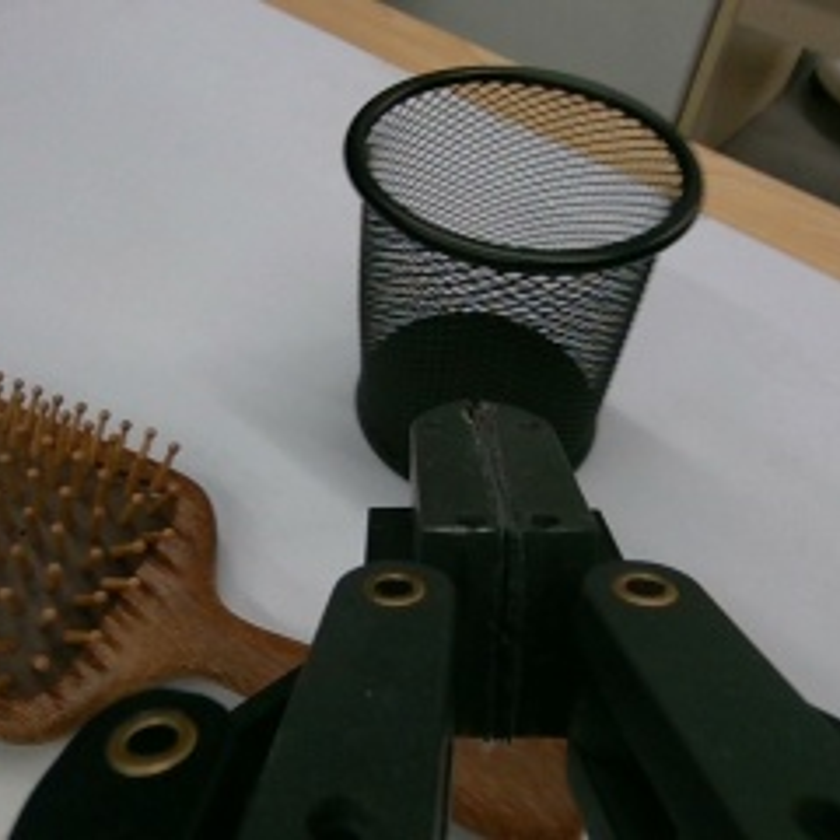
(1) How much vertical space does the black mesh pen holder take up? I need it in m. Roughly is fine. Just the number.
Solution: 0.10
